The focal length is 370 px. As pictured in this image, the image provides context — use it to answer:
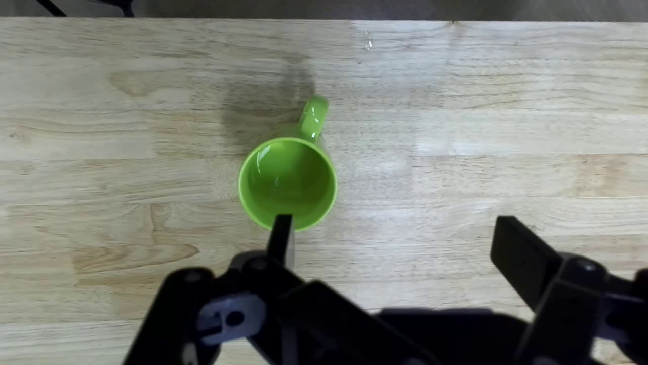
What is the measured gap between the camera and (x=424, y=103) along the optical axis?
1.304 feet

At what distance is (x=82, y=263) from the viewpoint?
1.421 ft

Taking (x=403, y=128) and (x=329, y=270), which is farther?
(x=329, y=270)

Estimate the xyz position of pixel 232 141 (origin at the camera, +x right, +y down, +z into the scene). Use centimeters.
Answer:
(-10.0, -4.6, 39.8)

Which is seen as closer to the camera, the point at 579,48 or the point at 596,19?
the point at 579,48

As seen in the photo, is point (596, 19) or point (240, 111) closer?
point (240, 111)

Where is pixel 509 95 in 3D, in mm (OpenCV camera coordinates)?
(198, -95, 400)

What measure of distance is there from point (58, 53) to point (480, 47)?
420 millimetres

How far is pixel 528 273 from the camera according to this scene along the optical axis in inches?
5.22

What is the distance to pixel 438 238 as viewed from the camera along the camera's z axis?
44.9cm

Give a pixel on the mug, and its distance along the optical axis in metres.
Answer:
(289, 177), 0.405 metres

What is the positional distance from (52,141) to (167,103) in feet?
0.421

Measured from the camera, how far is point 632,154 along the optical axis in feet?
1.406

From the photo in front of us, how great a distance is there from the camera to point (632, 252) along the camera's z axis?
1.543 ft

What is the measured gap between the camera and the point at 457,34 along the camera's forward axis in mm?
377

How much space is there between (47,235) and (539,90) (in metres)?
0.567

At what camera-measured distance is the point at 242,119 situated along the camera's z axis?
39.2 centimetres

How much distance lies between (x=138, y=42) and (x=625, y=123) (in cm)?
52.7
